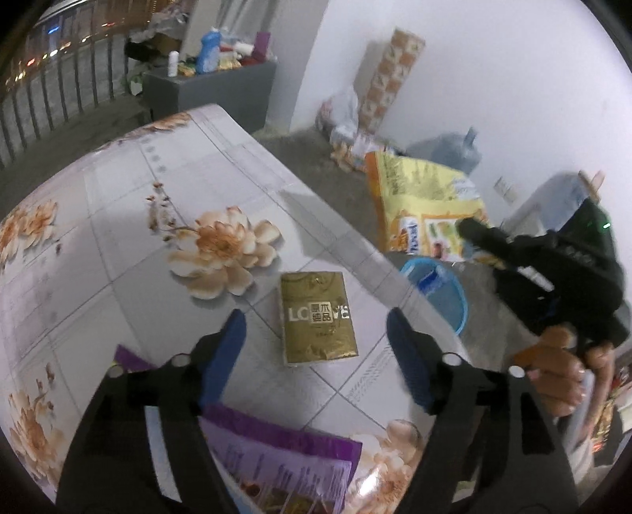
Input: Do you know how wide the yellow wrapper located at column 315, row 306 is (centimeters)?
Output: About 5.2 centimeters
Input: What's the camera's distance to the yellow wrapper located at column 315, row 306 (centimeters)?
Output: About 17.8 centimeters
